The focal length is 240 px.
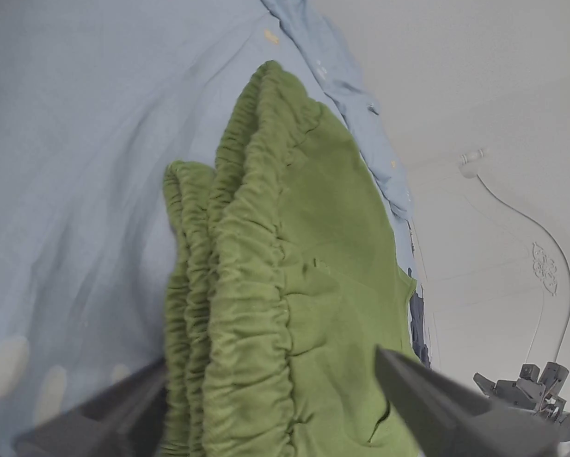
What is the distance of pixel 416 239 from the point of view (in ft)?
3.544

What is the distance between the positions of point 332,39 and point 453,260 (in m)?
0.970

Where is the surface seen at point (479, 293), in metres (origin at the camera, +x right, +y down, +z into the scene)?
(0.783, 0.260, 0.782)

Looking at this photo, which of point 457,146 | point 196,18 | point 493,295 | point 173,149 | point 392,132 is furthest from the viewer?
point 392,132

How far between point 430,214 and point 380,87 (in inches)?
34.54

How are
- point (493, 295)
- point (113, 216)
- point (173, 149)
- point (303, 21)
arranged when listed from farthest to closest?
1. point (493, 295)
2. point (303, 21)
3. point (173, 149)
4. point (113, 216)

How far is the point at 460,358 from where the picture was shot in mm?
711

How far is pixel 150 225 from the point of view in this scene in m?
0.079

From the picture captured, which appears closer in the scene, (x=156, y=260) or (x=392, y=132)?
(x=156, y=260)

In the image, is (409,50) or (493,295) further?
(409,50)

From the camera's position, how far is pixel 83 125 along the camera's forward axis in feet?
0.206

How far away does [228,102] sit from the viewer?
0.477 feet

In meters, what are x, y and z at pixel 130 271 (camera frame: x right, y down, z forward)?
(-0.049, 0.014, 0.068)

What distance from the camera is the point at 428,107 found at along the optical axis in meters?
1.403

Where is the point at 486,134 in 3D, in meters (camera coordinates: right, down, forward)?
(1.198, -0.560, 1.111)

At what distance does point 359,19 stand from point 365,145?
3.562 feet

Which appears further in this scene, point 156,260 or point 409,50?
point 409,50

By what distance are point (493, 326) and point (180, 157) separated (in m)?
1.100

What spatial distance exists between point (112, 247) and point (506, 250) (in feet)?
4.005

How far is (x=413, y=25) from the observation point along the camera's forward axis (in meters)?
1.007

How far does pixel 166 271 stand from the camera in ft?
0.260

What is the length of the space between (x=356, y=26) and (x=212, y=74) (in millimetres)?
1462

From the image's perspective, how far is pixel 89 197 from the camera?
0.061 m
